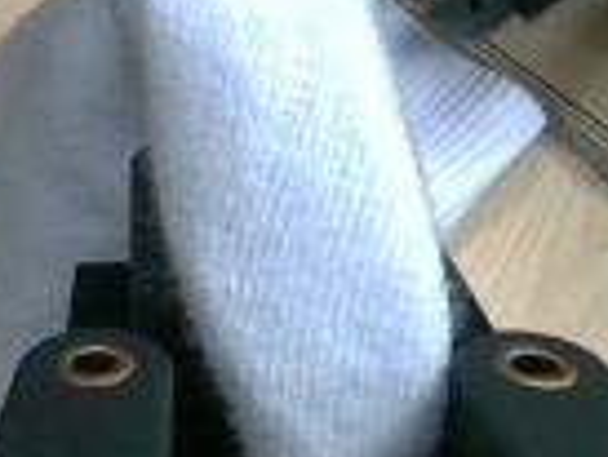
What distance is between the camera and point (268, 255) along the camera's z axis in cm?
7.9

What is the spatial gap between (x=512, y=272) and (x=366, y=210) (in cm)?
17.6

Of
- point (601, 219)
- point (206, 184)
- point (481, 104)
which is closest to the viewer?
point (206, 184)

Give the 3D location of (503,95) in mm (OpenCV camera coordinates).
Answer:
(51, -35, 257)

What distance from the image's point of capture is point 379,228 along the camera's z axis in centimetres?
8.0

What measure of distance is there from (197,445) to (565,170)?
216 millimetres

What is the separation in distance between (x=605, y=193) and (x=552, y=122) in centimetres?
2.5

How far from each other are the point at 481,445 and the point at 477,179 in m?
0.18

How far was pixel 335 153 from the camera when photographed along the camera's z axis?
8.1 cm

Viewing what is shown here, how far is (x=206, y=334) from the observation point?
80mm

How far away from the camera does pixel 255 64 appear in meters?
0.08

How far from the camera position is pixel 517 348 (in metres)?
0.08

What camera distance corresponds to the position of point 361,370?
0.258 feet

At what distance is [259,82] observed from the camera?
81 mm

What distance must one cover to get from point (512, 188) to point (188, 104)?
19.6 centimetres

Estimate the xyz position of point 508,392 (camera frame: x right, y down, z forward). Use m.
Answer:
(0.014, 0.011, 0.072)

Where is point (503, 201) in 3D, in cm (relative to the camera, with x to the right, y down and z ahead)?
(5.1, -0.8, 26.2)

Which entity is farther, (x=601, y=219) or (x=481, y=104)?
(x=601, y=219)

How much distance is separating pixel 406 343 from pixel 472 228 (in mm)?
177

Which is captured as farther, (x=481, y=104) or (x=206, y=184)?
(x=481, y=104)

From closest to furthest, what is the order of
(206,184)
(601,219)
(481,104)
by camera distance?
(206,184) < (481,104) < (601,219)

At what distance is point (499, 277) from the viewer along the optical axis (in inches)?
9.69
